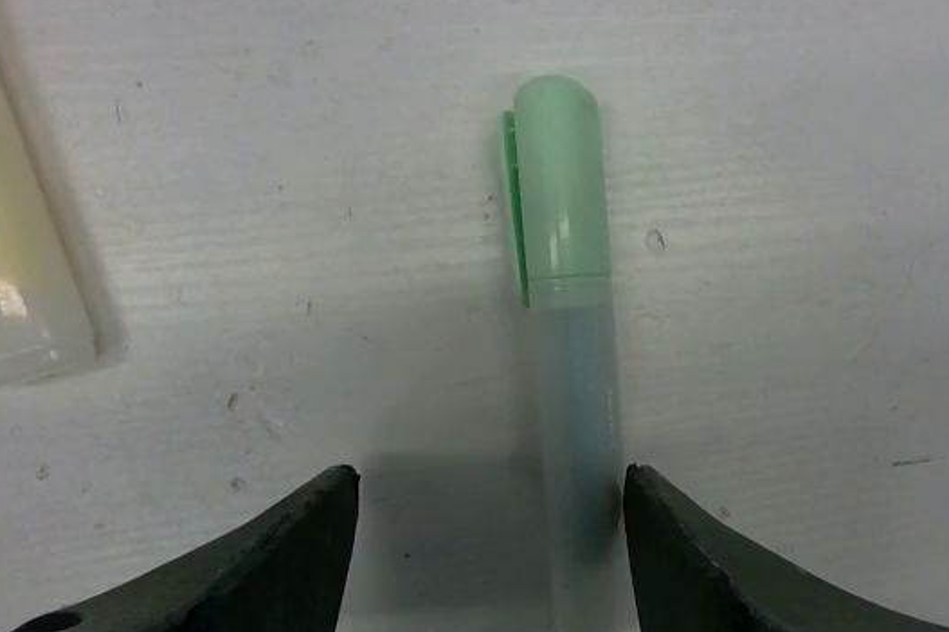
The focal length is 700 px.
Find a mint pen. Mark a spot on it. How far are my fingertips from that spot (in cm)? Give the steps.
Where the fingertips would meet: at (498, 487), depth ≈ 14.8 cm
Mint pen: at (551, 132), depth ≈ 14.2 cm
Forward = object depth - fingertip depth = 14.2 - 14.8 = -0.6 cm
Right of the fingertips ≈ 1.1 cm
Down from the fingertips ≈ -7.3 cm
Straight-line distance = √(forward² + right² + down²) = √((-0.6)² + 1.1² + (-7.3)²) = 7.4 cm
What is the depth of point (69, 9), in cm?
14.5
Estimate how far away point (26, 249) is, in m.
0.139
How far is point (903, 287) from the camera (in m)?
0.164
